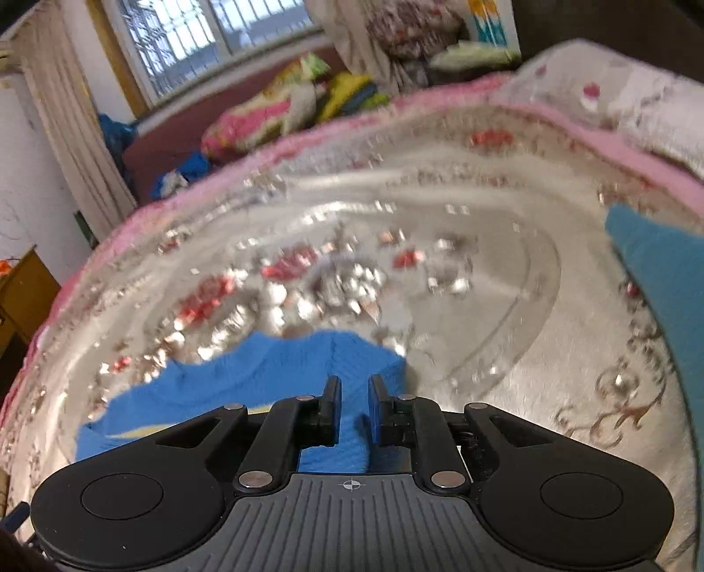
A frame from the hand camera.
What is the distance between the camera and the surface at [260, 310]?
approximately 36 centimeters

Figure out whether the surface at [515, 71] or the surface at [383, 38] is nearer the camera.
the surface at [515, 71]

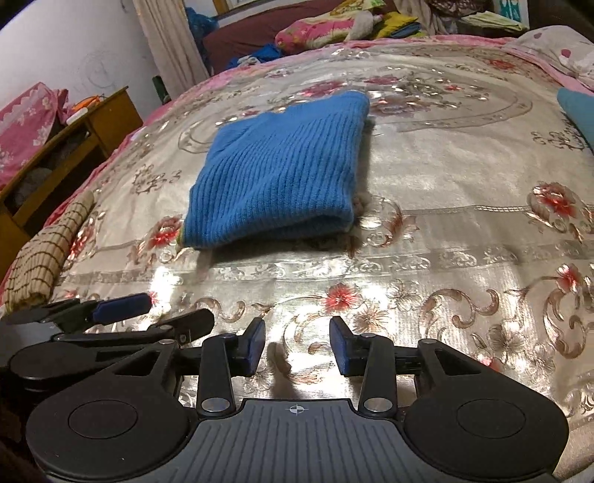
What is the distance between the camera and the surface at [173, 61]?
approximately 175 centimeters

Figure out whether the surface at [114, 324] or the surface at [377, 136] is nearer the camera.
the surface at [114, 324]

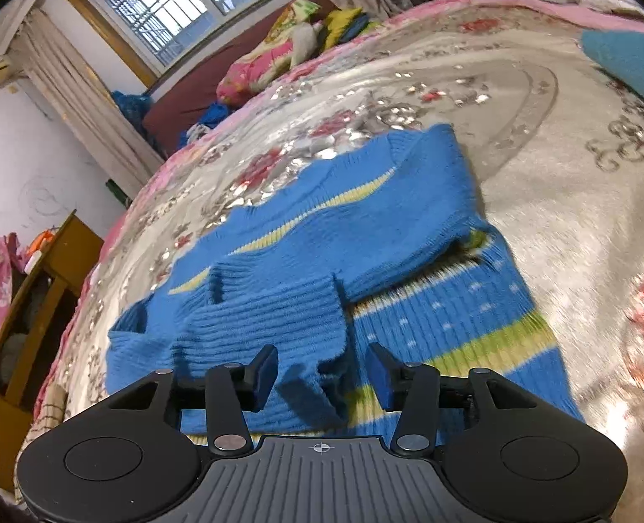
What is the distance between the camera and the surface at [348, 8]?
approximately 144 centimeters

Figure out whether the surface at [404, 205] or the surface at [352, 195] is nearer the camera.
the surface at [404, 205]

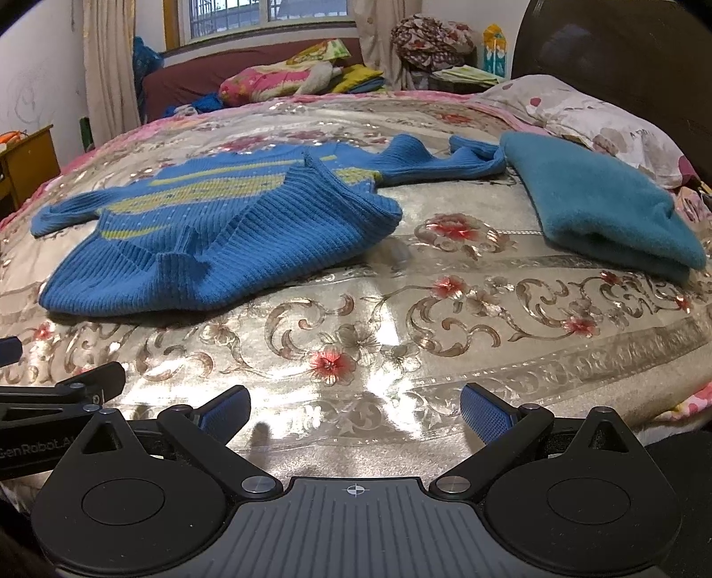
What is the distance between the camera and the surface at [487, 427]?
approximately 10 centimeters

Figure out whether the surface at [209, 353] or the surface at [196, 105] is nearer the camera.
the surface at [209, 353]

